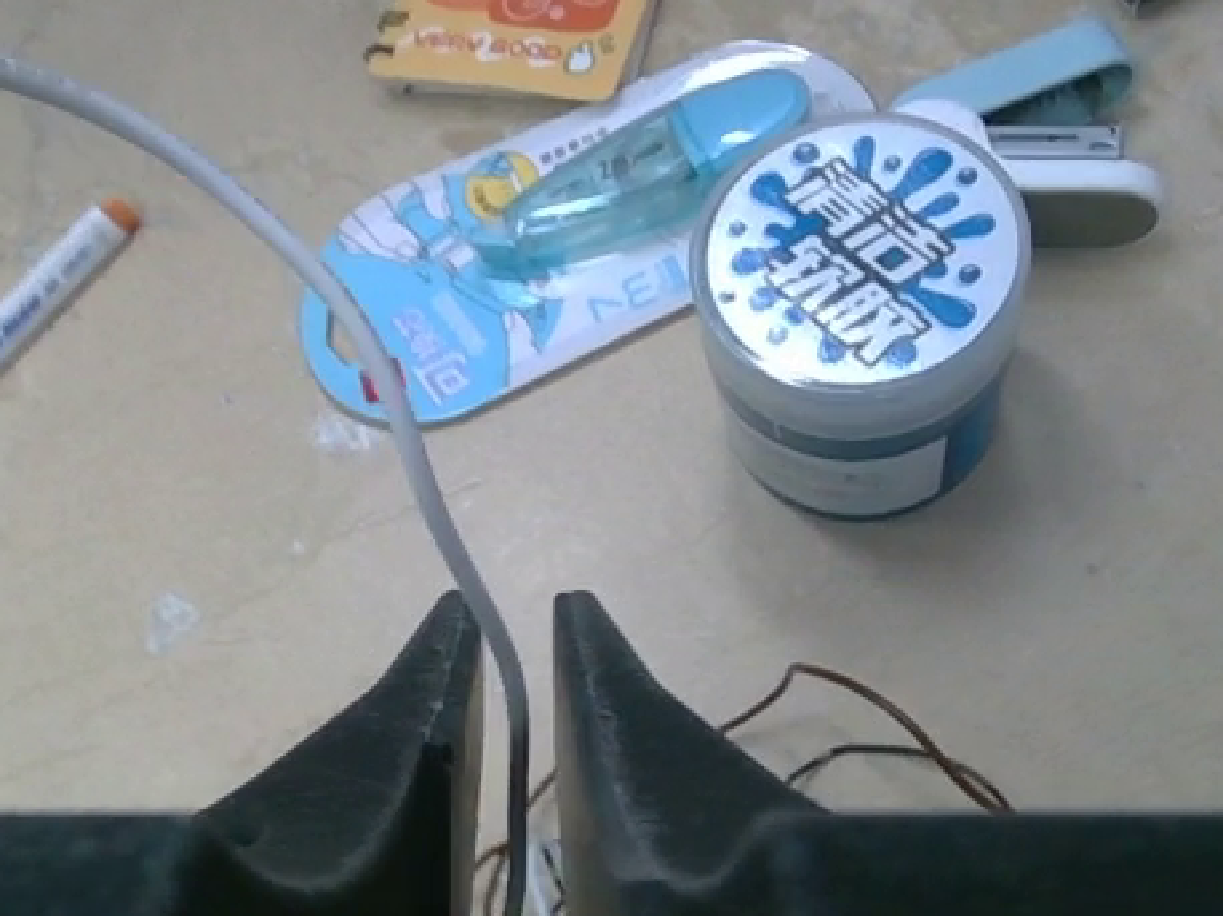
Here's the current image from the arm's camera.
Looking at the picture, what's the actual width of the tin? 6.3 cm
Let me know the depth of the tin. 21.8 cm
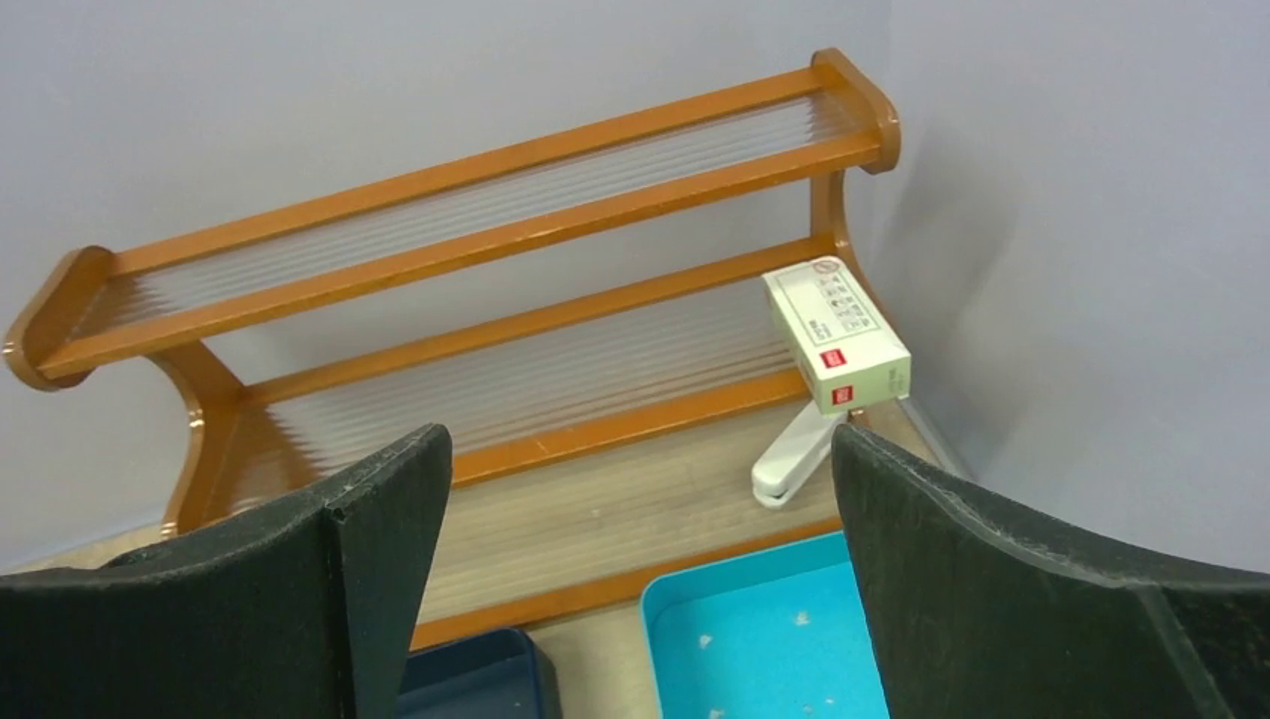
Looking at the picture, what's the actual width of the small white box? 6.0 cm
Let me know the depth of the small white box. 39.1 cm
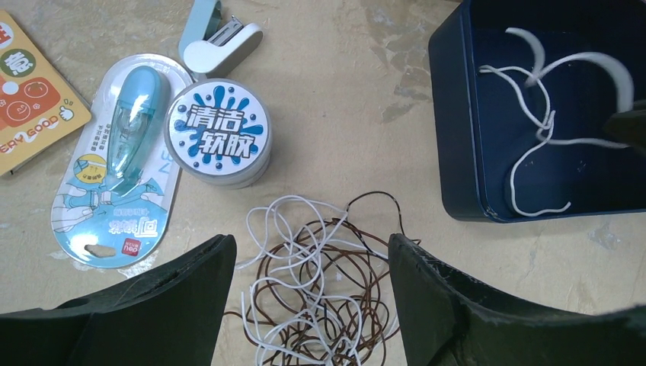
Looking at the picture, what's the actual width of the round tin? 6.2 cm
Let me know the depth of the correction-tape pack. 23.4 cm
